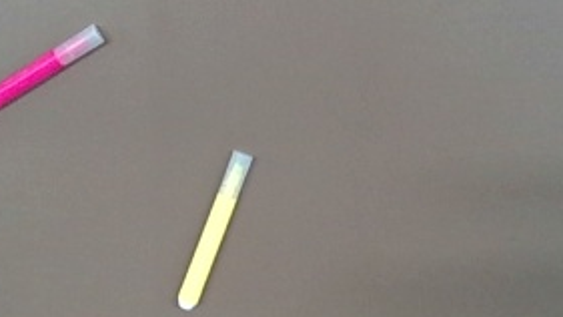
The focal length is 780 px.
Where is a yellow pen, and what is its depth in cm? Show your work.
Position in the image: (237, 169)
Opposite edges: (184, 307), (243, 154)
Size in the image = sqrt((243 - 184)**2 + (307 - 154)**2) = 164 px
Physical size ~ 13.2 cm
Depth = focal length * physical size / size in the image = 780 * 13.2 / 164 = 62.8 cm
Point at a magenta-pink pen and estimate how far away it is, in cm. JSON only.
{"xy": [73, 49], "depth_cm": 57.9}
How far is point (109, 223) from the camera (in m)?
0.61
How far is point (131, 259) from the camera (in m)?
0.62
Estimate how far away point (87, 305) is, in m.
0.62
